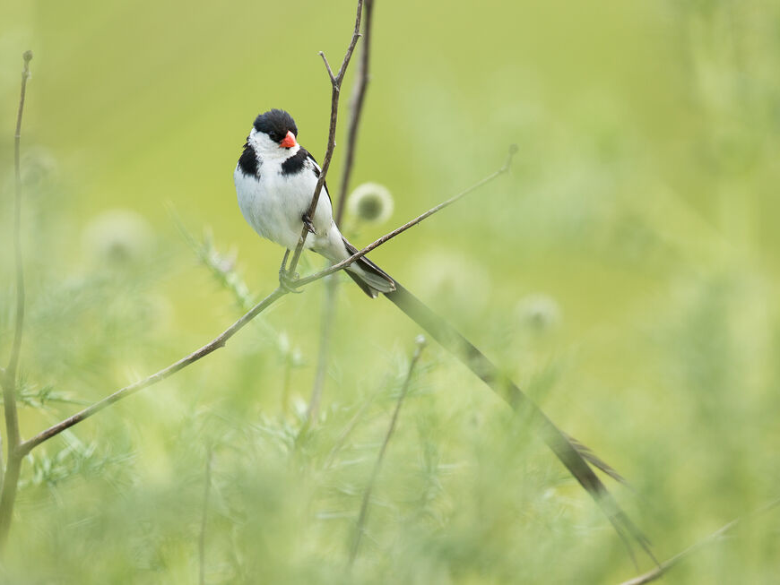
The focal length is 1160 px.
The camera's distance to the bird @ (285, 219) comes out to 23.8 inches.
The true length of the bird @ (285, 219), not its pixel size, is 11.8 inches.
